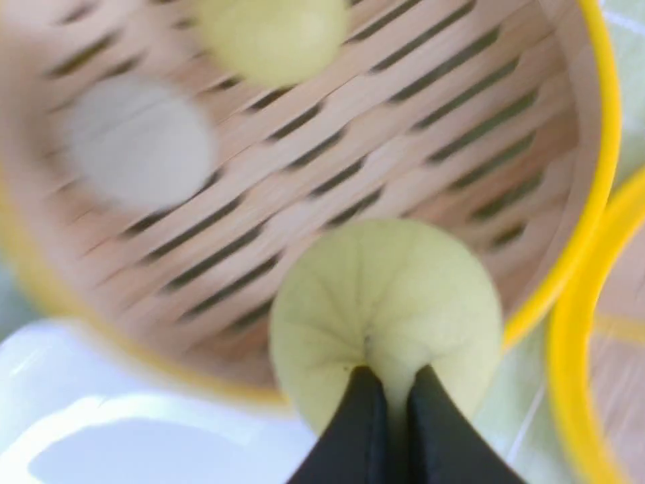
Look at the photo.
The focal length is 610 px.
Relative to the camera, is pixel 234,431 farther off than pixel 633,253? True or false? True
Estimate the distance that separates pixel 234,431 and pixel 164,193. Give it in centimetres. A rough figure will do. 11
How far away from the viewer does pixel 49,248 sit (centimetres)? A rough figure will do. 24
